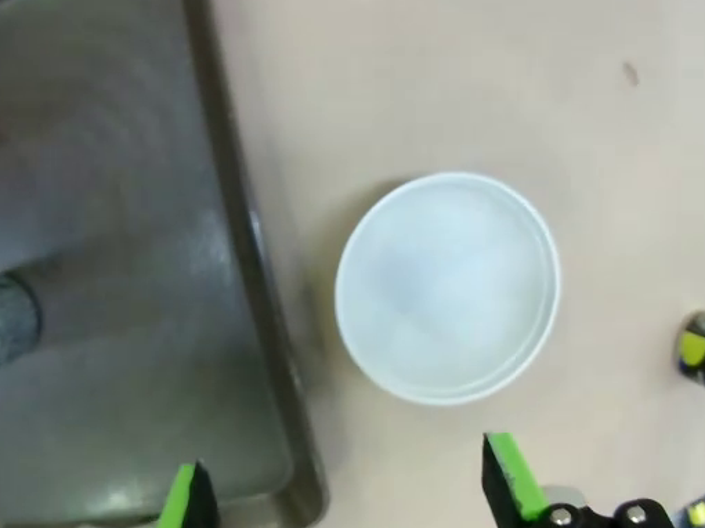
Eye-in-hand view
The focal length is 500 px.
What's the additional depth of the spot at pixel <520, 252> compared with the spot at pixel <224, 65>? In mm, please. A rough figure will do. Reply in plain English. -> 50 mm behind.
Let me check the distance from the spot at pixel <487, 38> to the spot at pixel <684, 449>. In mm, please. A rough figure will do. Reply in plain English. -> Close to 393 mm.
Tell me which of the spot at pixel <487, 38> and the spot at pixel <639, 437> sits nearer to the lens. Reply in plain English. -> Should be the spot at pixel <487, 38>.
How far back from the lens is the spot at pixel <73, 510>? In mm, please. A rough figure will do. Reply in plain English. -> Estimated at 262 mm.
